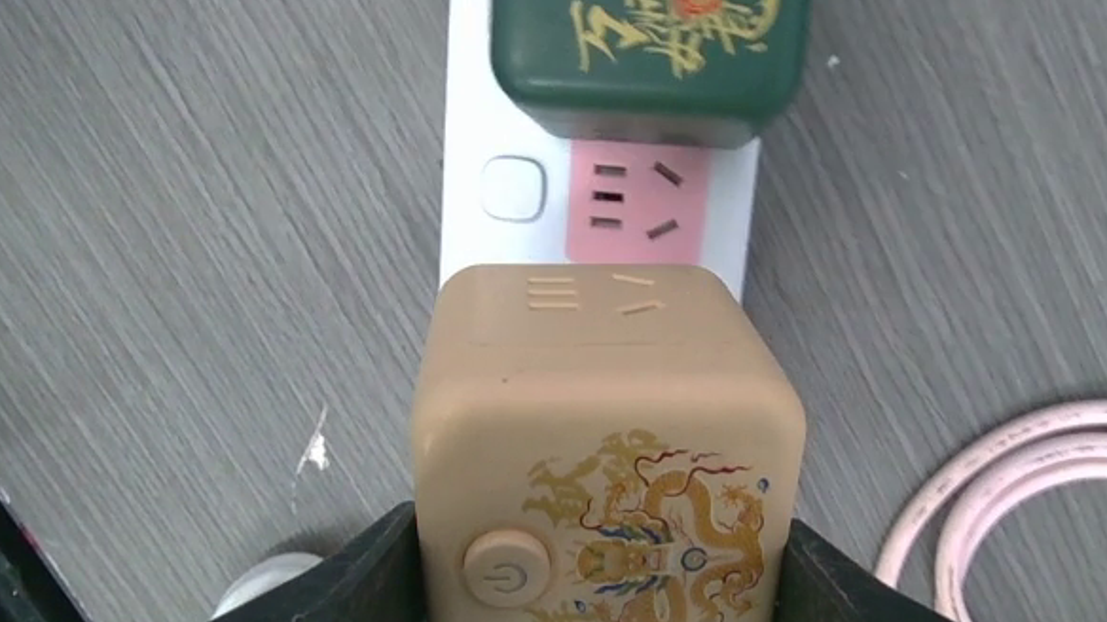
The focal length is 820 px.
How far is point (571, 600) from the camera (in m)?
0.12
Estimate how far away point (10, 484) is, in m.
0.26
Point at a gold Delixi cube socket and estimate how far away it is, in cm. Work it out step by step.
Location: (607, 418)
Edges: (416, 477), (797, 477)
Apparent size = 797 - 416 = 381 px
Real size: about 5.3 cm
Distance from the camera = focal length * real size / apparent size = 820 * 5.3 / 381 = 11.4 cm
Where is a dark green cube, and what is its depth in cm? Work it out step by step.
Location: (635, 57)
Edges: (493, 62), (802, 62)
Apparent size = 802 - 493 = 309 px
Real size: about 5.4 cm
Distance from the camera = focal length * real size / apparent size = 820 * 5.4 / 309 = 14.3 cm
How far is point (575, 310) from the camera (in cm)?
13.2
